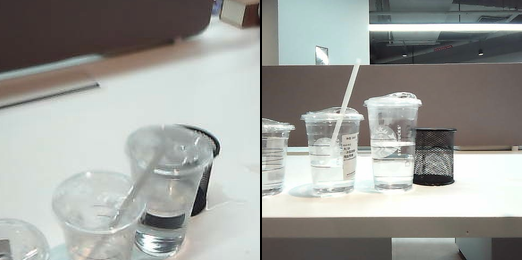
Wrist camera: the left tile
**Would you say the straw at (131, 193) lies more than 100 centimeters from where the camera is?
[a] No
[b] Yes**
a

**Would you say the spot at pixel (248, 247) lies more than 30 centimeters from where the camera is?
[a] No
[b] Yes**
b

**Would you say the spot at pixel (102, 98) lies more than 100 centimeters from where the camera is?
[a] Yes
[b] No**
b

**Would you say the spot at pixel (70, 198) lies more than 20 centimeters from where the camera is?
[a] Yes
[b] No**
a

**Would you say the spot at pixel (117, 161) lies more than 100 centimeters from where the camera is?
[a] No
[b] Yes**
a

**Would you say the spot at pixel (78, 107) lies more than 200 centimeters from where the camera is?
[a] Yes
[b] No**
b

